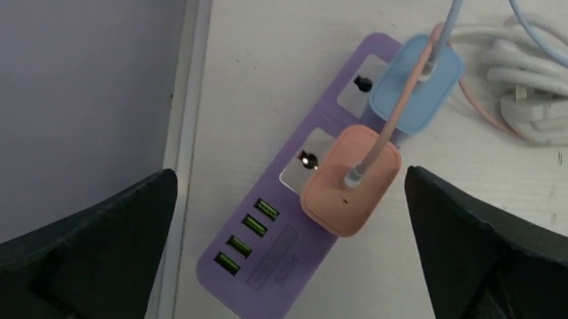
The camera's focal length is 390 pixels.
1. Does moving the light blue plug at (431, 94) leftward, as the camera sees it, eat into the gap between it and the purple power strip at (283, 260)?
Yes
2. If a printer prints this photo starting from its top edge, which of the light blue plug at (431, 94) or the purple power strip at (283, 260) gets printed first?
The light blue plug
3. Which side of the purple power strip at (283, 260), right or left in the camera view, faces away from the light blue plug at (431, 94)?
Left
